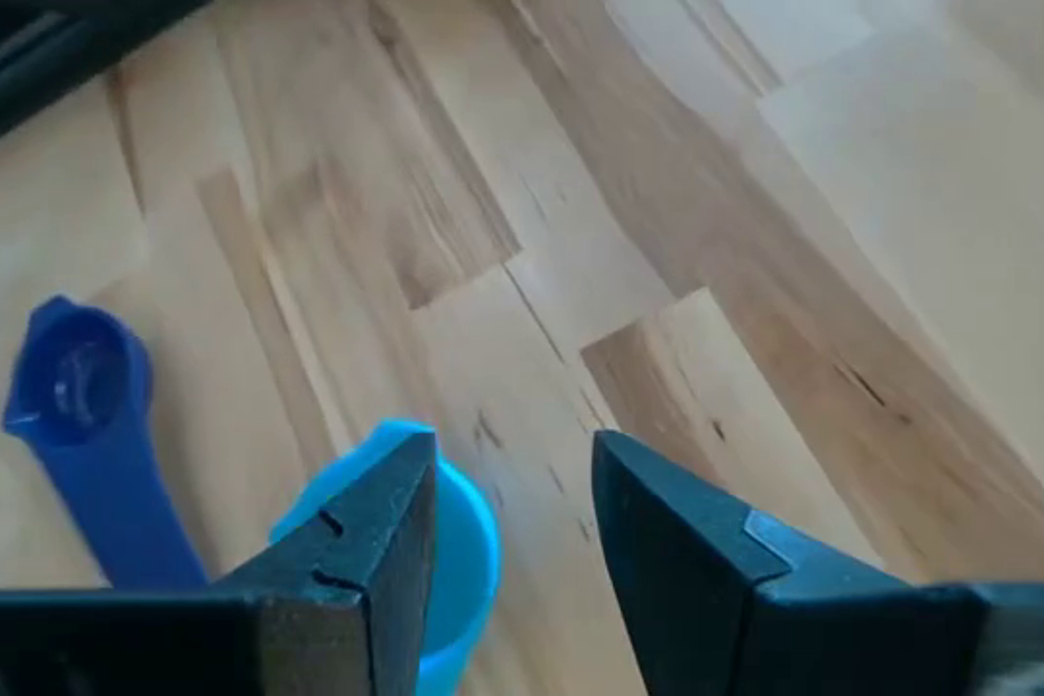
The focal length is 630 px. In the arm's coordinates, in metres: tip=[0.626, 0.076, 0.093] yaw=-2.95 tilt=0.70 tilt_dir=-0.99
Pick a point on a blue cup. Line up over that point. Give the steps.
Blue cup: pixel (464, 524)
Going straight down, the gripper lands at: (584, 487)
Offset right in the image ≈ -0.027 m
Offset up in the image ≈ -0.012 m
Image right, in the arm's axes = (cos(yaw), sin(yaw)) = (cos(-2.95), sin(-2.95)) = (-0.982, -0.190)
Image up, in the arm's axes = (-sin(yaw), cos(yaw)) = (0.190, -0.982)
Move = offset right * image right + offset up * image up = -0.027 * (-0.982, -0.190) + (-0.012) * (0.190, -0.982) = (0.024, 0.017) m
New position = tip + move = (0.626, 0.076) + (0.024, 0.017) = (0.650, 0.093) m
Distance to move = sqrt(0.024^2 + 0.017^2) = 0.029 m
Lined up before the move (within 0.02 m)? 0.029 >= 0.02, so no
